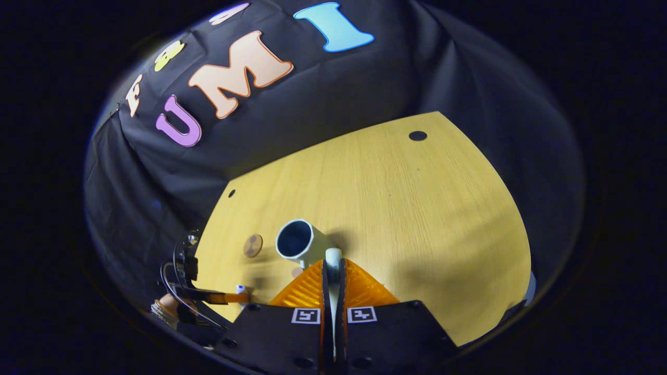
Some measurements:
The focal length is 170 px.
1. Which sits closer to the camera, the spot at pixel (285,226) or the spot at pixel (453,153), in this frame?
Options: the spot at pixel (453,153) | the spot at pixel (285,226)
the spot at pixel (285,226)
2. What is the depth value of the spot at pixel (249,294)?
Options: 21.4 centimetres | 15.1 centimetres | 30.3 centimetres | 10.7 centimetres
30.3 centimetres
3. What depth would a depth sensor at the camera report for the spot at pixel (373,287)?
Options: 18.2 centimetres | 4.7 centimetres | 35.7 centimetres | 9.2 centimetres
9.2 centimetres
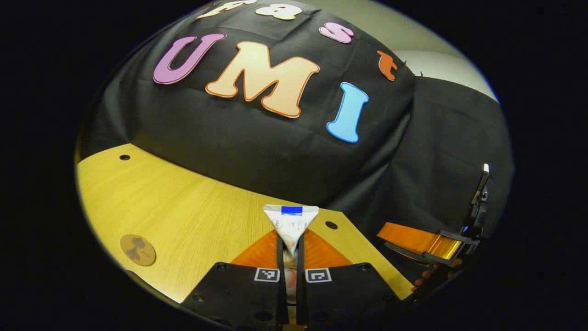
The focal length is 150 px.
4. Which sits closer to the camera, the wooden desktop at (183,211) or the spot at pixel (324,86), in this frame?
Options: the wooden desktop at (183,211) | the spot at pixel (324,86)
the wooden desktop at (183,211)
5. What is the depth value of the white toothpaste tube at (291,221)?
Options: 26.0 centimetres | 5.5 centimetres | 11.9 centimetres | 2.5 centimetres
11.9 centimetres
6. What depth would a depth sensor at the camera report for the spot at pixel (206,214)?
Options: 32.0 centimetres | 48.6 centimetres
32.0 centimetres
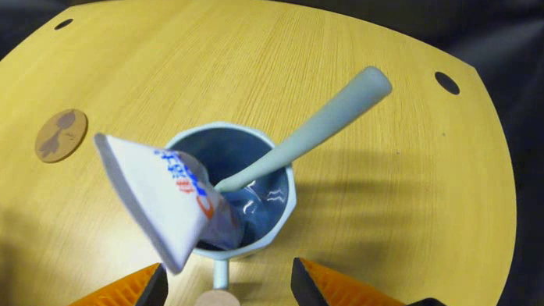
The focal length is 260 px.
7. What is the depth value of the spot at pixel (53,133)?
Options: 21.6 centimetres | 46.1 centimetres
21.6 centimetres
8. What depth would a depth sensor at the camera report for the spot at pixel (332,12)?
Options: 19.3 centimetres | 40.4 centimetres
40.4 centimetres
